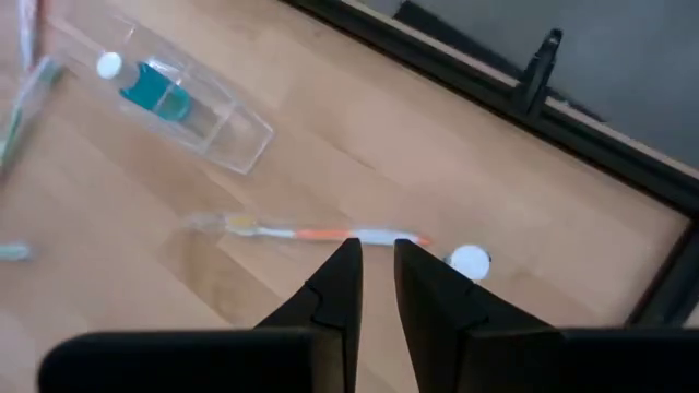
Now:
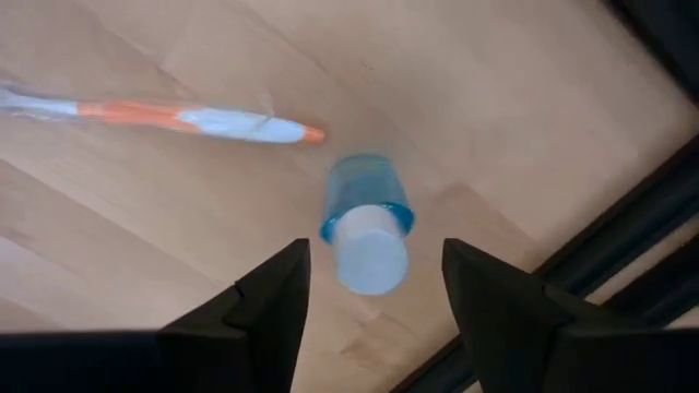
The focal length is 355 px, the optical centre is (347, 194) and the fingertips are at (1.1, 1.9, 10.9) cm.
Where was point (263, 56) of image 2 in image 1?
[395, 200]
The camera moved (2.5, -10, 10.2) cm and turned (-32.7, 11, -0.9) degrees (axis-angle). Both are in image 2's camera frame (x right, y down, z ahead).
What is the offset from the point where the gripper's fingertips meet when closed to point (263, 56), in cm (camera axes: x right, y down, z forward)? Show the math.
Same point in image 1: (395, 200)
Lens distortion: small
With the camera's turn undone = (395, 200) rotated by (32.7, -11, 0.9) degrees = (329, -25)
Parallax in y = -25 - 56 = -81 px
Pixels from centre = -25 - 194 = -219 px
Depth = (focal length * move down - pixels from centre * move ahead) / parallax = (355 * (-10) - (-219) * 10.2) / (-81) = (-3550 - (-2233.8)) / (-81) = -1316.2 / (-81) = 16.2 cm
Right of the camera = (x - centre x) * depth / focal length = (263 - 347) * 16.2 / 355 = -3.8 cm
Down from the camera = (y - centre y) * depth / focal length = (56 - 194) * 16.2 / 355 = -6.3 cm
Offset = (right, down, depth) - fingertips = (-3.8, -6.3, 16.2) - (1.1, 1.9, 10.9) = (-4.9, -8.2, 5.3) cm
If I closed now, would that point be between the fingertips? no
